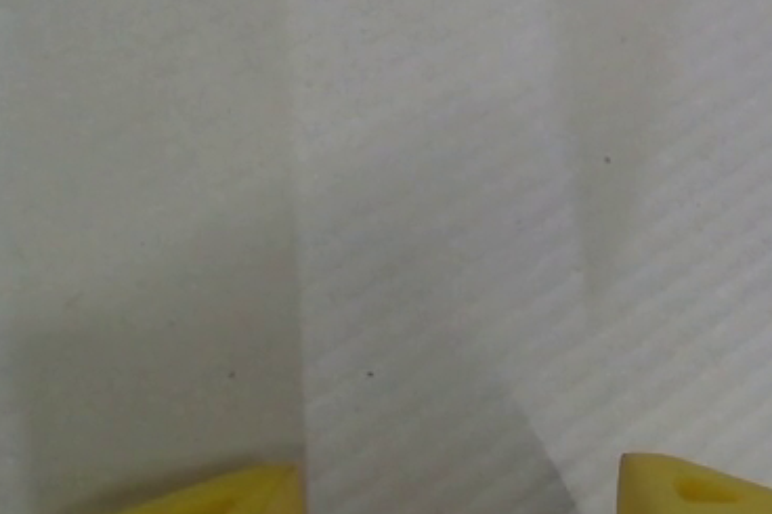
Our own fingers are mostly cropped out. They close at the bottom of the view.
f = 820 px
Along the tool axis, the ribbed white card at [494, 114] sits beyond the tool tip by 3.9cm.
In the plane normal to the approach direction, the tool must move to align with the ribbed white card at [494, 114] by 0.6cm to the right and 3.2cm up.
